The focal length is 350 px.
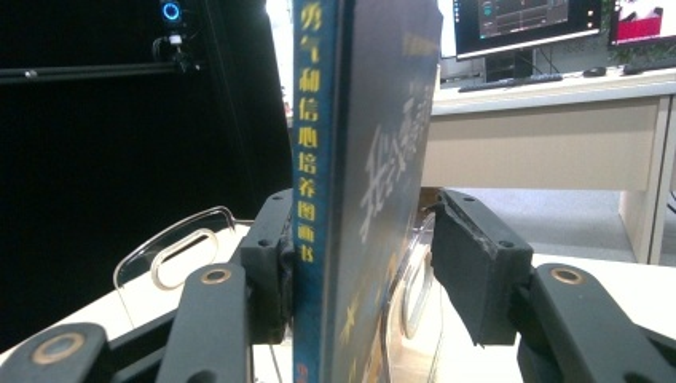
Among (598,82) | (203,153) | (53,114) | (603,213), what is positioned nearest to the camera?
(53,114)

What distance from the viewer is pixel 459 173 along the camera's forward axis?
1584 millimetres

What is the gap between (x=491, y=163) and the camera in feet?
4.926

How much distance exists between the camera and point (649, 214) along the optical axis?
4.223 feet

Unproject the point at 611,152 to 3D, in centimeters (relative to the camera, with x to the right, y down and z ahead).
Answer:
(102.2, -14.6, 128.3)

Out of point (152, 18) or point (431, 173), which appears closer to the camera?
point (152, 18)

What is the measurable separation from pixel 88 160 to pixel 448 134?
1416mm

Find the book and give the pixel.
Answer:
[351,198]

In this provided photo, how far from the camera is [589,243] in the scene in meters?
1.620

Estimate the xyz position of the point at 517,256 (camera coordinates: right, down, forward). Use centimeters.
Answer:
(3.9, 1.4, 7.5)

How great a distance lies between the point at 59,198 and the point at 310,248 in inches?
55.46

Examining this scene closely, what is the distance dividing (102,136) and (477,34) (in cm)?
172.1

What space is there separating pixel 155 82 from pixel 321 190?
1.559 meters

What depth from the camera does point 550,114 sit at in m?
1.330

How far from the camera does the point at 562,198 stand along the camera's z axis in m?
2.114

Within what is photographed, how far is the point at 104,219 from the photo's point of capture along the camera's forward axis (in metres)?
1.249

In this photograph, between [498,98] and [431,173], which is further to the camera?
[431,173]

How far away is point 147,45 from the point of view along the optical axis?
1345 mm
